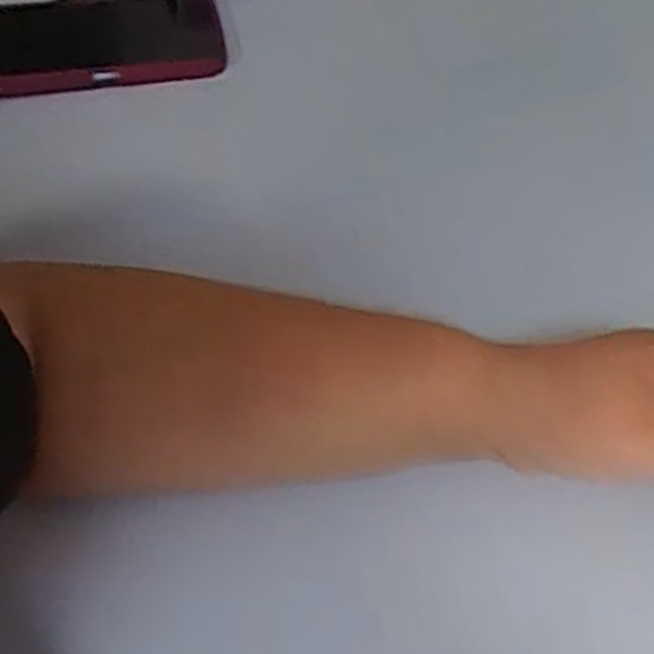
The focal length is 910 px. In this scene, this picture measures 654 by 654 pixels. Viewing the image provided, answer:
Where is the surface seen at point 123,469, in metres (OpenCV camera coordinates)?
(-0.085, 0.060, 0.383)

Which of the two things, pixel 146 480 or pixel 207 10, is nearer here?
pixel 146 480

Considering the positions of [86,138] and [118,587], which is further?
[86,138]

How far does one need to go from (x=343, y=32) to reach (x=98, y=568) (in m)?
0.46

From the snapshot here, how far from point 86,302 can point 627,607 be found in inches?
10.01

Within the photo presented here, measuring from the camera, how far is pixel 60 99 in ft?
1.95

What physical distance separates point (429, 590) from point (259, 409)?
10.1 centimetres

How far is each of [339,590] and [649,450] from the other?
0.14 meters

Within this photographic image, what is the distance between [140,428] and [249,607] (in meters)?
0.09

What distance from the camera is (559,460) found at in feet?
1.22

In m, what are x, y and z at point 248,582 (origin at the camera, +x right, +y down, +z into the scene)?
(-0.032, 0.105, 0.381)

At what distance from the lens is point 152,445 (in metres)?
0.38

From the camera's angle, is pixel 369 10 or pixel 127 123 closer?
pixel 127 123

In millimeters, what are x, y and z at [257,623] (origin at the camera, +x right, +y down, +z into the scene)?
(-28, 122, 378)

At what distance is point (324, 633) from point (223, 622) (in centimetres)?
4.2

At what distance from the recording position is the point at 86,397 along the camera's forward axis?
37.8cm

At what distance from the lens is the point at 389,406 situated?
1.256 ft

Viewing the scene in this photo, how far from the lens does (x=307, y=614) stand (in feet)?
1.24

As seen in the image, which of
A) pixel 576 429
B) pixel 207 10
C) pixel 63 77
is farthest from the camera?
pixel 207 10

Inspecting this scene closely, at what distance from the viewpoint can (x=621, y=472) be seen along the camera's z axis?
36.7cm

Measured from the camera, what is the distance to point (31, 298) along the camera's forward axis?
0.38m

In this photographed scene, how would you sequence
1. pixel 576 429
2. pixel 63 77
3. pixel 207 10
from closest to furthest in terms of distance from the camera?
pixel 576 429 < pixel 63 77 < pixel 207 10

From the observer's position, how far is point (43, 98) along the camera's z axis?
0.59 m
